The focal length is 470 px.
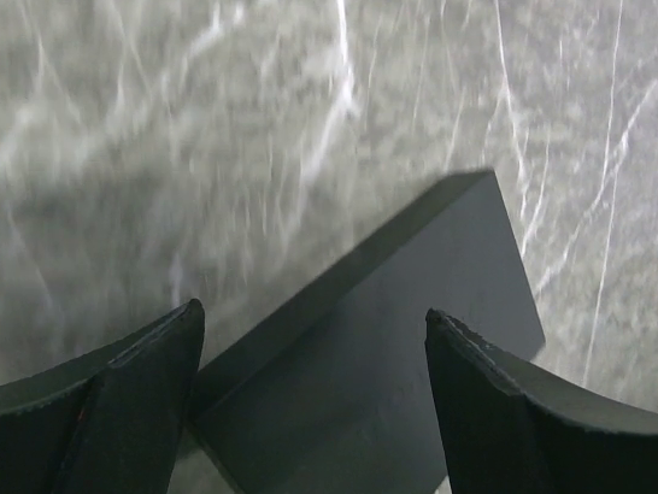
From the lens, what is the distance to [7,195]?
0.123 m

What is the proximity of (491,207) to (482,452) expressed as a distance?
5.30 inches

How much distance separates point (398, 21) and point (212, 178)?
113 mm

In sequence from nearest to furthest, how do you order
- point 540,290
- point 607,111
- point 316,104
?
1. point 316,104
2. point 540,290
3. point 607,111

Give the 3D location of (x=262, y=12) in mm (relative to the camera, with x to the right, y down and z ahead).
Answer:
(-23, -82, 166)

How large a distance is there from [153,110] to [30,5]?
38 mm

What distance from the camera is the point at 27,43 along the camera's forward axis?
0.125 meters

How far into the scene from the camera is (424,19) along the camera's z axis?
0.215m

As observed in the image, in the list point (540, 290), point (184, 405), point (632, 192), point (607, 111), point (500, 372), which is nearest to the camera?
point (500, 372)

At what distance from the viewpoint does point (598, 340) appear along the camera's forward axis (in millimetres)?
332

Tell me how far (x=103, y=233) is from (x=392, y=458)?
127mm

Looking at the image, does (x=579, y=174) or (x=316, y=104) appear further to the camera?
(x=579, y=174)

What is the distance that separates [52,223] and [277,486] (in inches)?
4.01

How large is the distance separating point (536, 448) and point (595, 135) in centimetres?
31.1

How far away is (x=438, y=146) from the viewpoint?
0.222 metres

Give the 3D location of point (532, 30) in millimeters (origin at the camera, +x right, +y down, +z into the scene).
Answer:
(115, -123, 268)

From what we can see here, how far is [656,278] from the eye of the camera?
39.5cm

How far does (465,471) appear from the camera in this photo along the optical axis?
103 mm

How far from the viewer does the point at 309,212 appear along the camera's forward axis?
180mm

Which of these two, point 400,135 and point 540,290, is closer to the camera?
point 400,135

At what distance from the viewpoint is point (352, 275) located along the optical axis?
6.73 inches

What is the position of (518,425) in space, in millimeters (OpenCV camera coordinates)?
(31, 29, 75)
